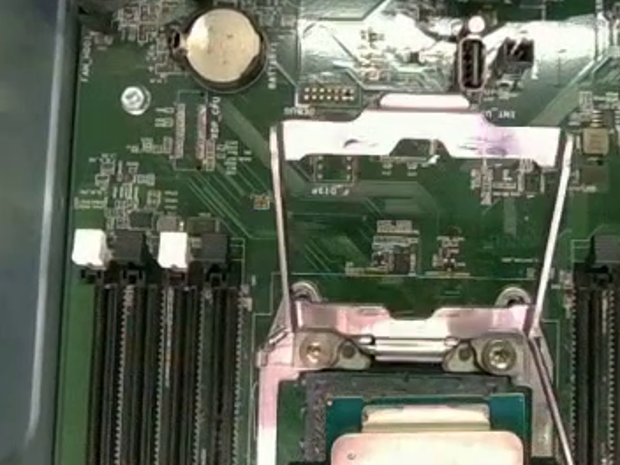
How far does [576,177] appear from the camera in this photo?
180mm

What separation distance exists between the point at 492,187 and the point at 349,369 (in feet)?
0.198

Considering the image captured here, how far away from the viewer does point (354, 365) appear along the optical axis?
0.562ft

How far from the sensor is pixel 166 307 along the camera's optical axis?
7.29 inches

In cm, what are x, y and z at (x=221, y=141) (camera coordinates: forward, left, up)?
(18.9, 2.3, 2.4)

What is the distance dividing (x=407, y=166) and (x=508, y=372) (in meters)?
0.059

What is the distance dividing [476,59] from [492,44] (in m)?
0.016

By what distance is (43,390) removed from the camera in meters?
0.185

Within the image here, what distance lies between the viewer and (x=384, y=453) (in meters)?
0.151

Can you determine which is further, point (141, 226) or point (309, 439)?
point (141, 226)

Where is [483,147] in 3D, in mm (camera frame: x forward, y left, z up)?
(182, -46, 23)

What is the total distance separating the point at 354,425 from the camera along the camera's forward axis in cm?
15.6

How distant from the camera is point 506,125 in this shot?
0.597ft

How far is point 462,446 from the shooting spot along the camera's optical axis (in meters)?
0.150

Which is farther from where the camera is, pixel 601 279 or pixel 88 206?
pixel 88 206

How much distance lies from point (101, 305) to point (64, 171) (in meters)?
0.037

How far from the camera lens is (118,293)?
18.6 centimetres

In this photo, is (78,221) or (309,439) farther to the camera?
(78,221)

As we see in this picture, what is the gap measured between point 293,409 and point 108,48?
108 mm

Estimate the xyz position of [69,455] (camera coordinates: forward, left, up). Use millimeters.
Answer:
(187, 61, -57)

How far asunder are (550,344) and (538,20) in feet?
0.286
